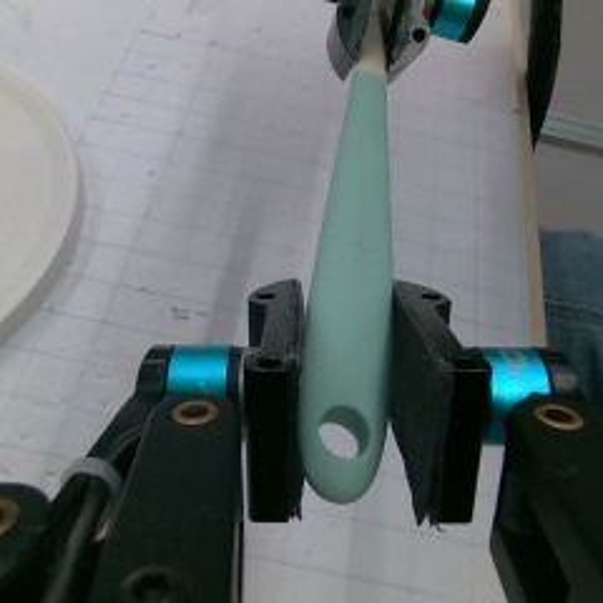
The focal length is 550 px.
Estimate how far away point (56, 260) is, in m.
0.24
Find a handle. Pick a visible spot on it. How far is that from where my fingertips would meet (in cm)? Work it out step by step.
Where the fingertips would meet: pixel (337, 336), depth ≈ 11.4 cm
Handle: pixel (347, 249), depth ≈ 10.7 cm
Forward = object depth - fingertip depth = 10.7 - 11.4 = -0.7 cm
Right of the fingertips ≈ 0.1 cm
Down from the fingertips ≈ -1.7 cm
Straight-line distance = √(forward² + right² + down²) = √((-0.7)² + 0.1² + (-1.7)²) = 1.8 cm
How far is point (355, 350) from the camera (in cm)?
9.4
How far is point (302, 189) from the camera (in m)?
0.29
